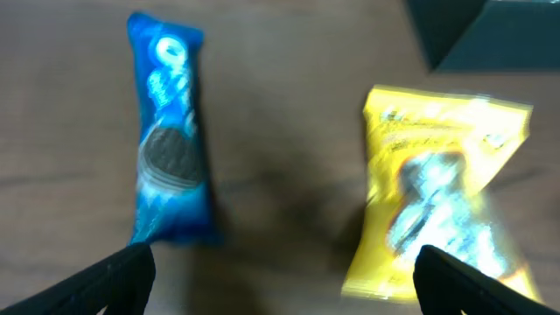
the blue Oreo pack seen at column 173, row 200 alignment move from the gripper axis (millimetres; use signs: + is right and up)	-61, -21
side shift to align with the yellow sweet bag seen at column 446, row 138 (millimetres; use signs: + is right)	108
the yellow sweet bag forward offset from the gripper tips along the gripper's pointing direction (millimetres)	100
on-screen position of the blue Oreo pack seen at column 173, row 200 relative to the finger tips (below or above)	above
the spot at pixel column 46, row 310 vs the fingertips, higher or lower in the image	lower
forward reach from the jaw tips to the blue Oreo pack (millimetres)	64
